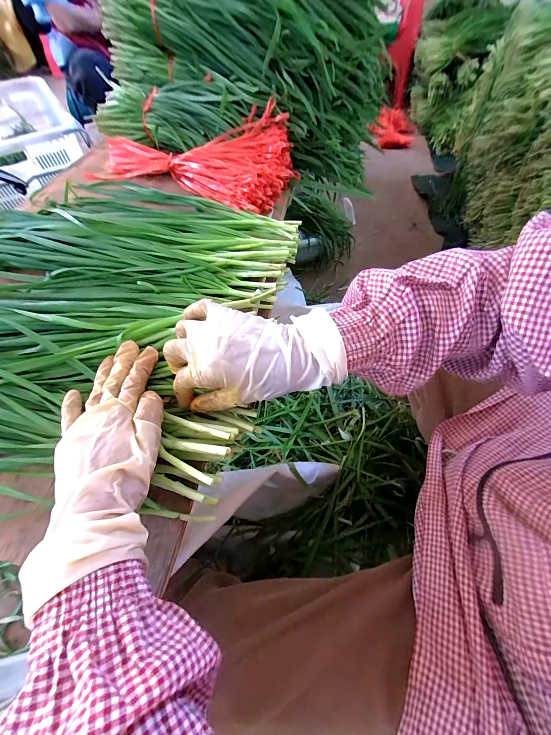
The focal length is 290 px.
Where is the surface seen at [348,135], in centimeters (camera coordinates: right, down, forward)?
(12.5, -39.9, 50.4)

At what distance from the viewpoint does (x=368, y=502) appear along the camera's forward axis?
48.7cm

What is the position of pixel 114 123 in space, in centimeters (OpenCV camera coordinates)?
(-29.5, -44.8, 53.9)

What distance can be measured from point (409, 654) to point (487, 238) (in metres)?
0.993

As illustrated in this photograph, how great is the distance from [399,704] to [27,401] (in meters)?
0.405

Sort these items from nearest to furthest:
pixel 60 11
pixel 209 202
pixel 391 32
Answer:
1. pixel 209 202
2. pixel 60 11
3. pixel 391 32

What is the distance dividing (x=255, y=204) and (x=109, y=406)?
0.362 m

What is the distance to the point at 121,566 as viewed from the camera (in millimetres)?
162

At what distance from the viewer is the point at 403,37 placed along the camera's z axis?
1.300 m

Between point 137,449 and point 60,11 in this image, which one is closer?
point 137,449

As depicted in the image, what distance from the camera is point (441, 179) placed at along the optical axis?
1263mm

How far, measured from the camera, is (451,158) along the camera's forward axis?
1.241 meters

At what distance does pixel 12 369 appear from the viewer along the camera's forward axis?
0.272 metres

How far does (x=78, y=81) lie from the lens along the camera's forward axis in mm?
865

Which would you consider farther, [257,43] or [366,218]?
[366,218]

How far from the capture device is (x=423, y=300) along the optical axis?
243mm

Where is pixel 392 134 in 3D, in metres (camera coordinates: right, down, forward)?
(0.552, -1.100, 1.387)

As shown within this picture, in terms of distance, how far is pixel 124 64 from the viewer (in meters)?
0.525

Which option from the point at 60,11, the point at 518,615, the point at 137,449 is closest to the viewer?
the point at 137,449

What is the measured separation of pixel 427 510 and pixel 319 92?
0.621m

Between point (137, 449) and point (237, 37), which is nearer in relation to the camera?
point (137, 449)

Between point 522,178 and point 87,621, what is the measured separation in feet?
3.504

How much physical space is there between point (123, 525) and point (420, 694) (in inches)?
10.75
